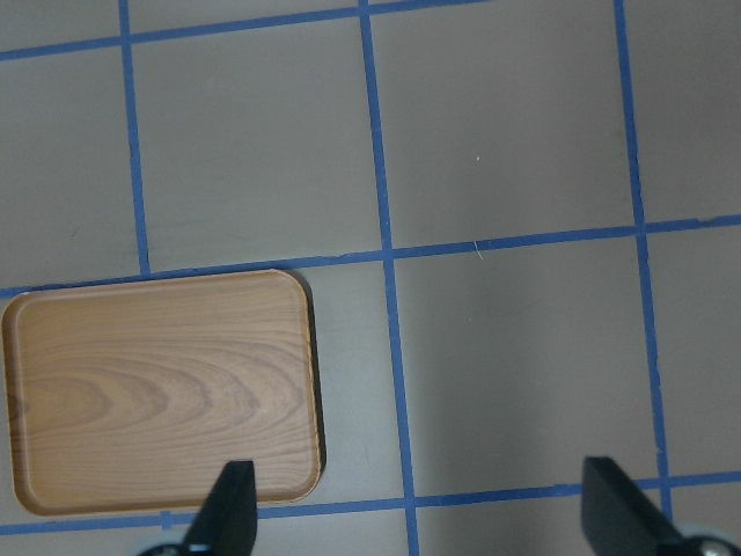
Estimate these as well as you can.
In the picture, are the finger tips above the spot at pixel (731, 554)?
Yes.
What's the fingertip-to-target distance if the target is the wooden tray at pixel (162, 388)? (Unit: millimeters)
437 millimetres, roughly.
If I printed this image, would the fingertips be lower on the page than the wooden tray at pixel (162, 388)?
Yes.
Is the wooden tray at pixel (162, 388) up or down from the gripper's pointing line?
Move down.
